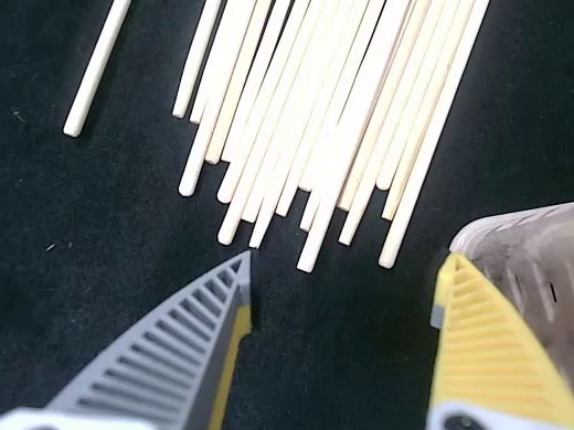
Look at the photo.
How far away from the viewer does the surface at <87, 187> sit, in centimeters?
About 18.9 cm from the camera.
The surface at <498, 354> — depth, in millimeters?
102 mm, roughly.
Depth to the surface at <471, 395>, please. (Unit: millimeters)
Roughly 93 mm from the viewpoint.
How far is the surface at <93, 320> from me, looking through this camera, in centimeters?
About 18.4 cm.
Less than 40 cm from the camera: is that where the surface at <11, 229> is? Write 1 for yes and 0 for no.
1
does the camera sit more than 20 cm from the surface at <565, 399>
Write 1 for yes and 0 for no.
0
